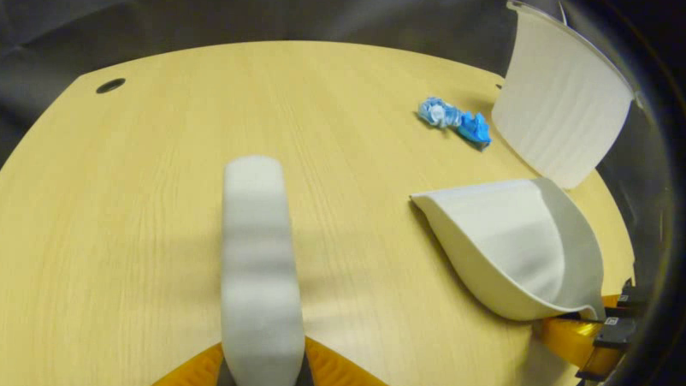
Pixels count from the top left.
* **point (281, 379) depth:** 9 centimetres
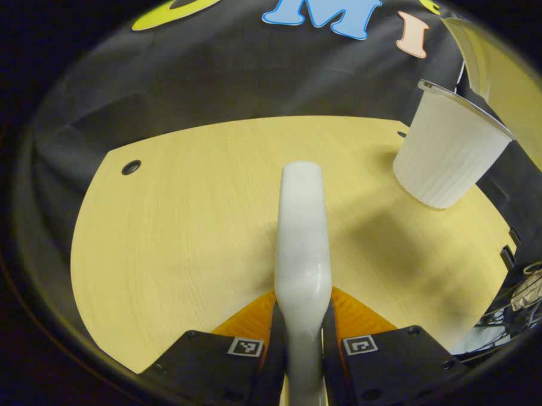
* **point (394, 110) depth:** 60 centimetres
